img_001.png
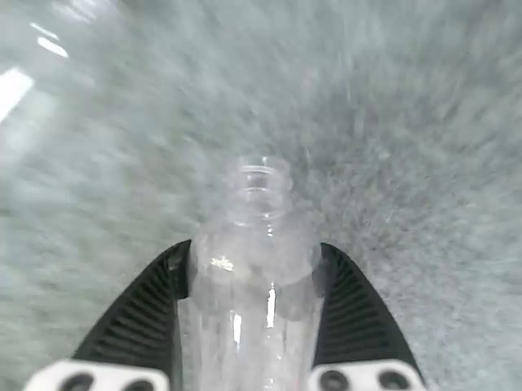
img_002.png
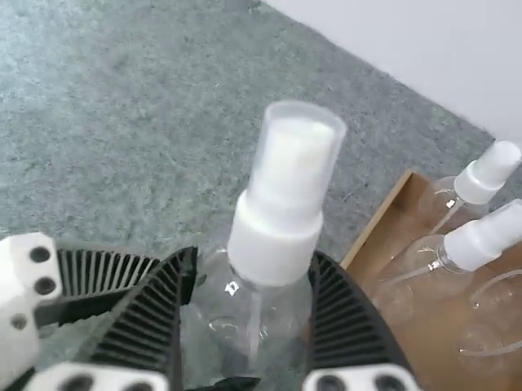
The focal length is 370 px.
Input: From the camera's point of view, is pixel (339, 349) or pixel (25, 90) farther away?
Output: Pixel (25, 90).
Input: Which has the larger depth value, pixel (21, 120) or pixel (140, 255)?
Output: Pixel (21, 120).
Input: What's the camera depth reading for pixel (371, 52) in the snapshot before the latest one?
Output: About 0.136 m.
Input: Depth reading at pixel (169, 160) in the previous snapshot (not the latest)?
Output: About 0.148 m.
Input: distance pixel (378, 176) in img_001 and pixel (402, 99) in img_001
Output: About 0.032 m.
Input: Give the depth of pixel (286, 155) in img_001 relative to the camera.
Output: About 0.149 m.
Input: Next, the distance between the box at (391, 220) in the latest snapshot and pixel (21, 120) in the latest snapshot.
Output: About 0.368 m.
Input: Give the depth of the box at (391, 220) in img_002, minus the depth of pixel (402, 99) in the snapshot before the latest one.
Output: 0.198 m.
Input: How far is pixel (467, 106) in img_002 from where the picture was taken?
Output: About 0.433 m.
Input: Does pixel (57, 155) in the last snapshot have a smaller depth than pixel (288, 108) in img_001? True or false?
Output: False.
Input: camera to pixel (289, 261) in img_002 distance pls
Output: About 0.108 m.
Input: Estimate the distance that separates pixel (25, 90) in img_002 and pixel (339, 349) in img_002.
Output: About 0.418 m.
